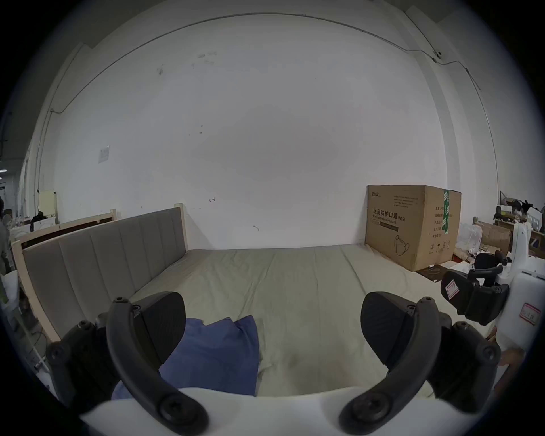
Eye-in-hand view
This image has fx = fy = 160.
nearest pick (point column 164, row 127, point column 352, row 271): point column 352, row 271
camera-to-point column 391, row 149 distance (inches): 44
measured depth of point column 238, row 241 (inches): 48
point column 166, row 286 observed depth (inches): 25
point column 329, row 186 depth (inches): 47
